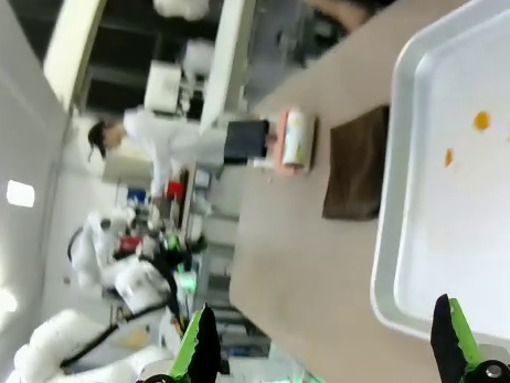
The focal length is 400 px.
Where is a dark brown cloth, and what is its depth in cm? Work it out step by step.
Pixel: (357, 141)
Opposite edges: (350, 219), (360, 116)
Size in the image = sqrt((360 - 350)^2 + (219 - 116)^2) = 103 px
Real size ≈ 15.7 cm
Depth = focal length * real size / size in the image = 400 * 15.7 / 103 = 61.0 cm
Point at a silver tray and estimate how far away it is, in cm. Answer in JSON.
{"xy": [491, 222], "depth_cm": 33.1}
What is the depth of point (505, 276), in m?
0.303
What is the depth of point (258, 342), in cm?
248.7
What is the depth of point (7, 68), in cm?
297.6
